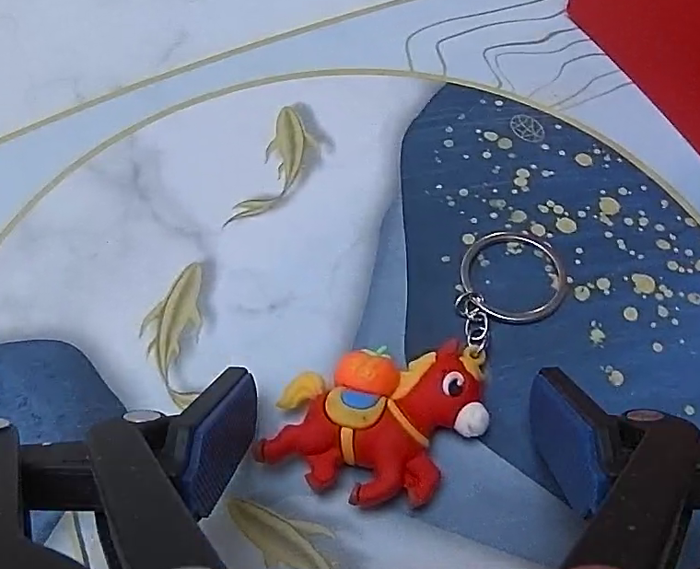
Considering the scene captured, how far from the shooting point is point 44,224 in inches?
7.96

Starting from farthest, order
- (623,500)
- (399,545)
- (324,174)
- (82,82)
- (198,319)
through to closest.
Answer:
(82,82)
(324,174)
(198,319)
(399,545)
(623,500)

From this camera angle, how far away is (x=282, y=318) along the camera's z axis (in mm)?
180

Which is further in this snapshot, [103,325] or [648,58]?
[648,58]

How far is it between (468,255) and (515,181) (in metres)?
0.03

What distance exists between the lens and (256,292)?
185mm

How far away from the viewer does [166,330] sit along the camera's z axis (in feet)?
0.59

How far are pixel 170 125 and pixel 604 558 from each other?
7.80 inches

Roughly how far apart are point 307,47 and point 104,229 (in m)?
0.10

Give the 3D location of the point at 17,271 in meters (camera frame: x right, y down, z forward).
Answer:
(-0.101, -0.002, 0.193)

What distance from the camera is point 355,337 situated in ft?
0.58

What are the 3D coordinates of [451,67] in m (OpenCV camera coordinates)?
(0.035, -0.075, 0.230)

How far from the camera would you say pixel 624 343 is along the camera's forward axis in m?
0.17

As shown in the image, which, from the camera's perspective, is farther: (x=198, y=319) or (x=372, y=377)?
(x=198, y=319)

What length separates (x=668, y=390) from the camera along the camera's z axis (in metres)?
0.16

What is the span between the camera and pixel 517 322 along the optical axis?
17.5 cm

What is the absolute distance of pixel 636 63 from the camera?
21.6 cm

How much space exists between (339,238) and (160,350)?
0.06 m

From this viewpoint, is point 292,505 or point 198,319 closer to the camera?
point 292,505

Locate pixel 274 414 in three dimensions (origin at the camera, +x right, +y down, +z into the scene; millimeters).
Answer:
(-18, 32, 165)

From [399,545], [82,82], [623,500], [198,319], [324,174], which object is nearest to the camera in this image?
[623,500]

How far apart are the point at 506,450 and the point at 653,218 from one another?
8.6cm

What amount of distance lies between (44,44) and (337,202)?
0.510 feet
